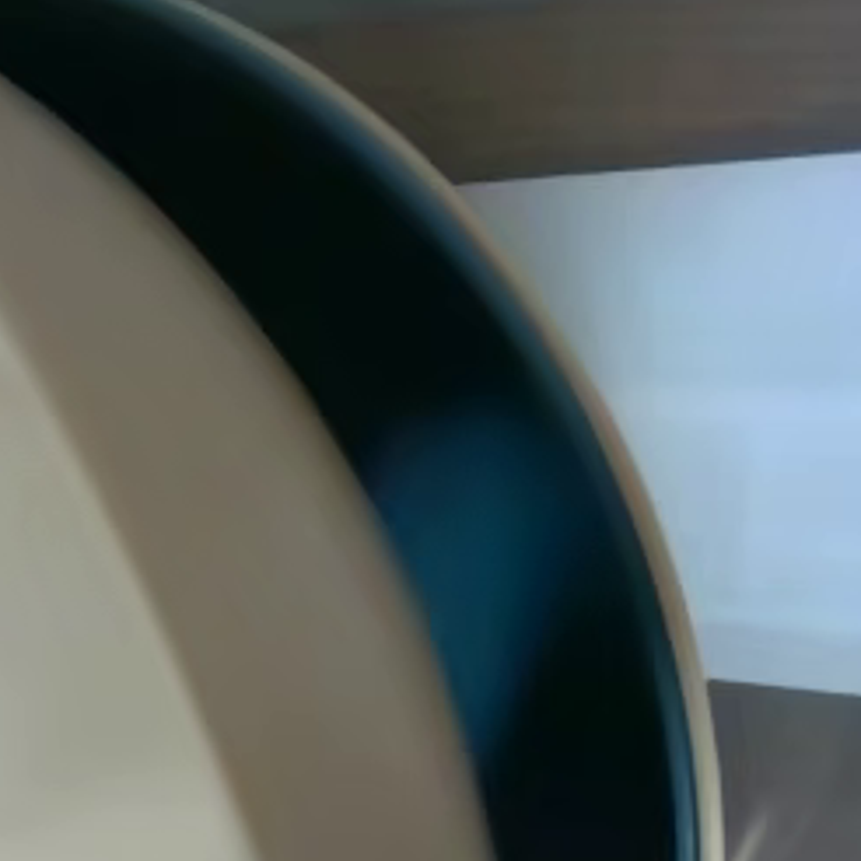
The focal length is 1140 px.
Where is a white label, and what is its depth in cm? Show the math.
Pixel: (817, 428)
Edge pixels: (752, 163), (792, 687)
Size in pixels = sqrt((792 - 752)**2 + (687 - 163)**2) = 526 px
Physical size ~ 7.4 cm
Distance = focal length * physical size / size in pixels = 1140 * 7.4 / 526 = 16.0 cm
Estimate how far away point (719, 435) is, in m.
0.16
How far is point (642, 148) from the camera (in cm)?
15.9
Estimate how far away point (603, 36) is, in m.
0.16
